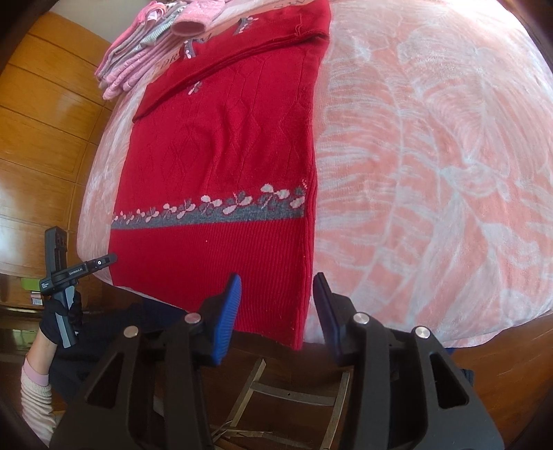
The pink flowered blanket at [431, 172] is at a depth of 0.137 m.
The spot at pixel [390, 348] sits 0.063 m from the camera.
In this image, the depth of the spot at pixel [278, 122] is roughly 0.205 m.
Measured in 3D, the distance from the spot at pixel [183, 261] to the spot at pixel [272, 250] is 0.115 m.
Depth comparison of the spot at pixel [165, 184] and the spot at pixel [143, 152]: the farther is the spot at pixel [143, 152].
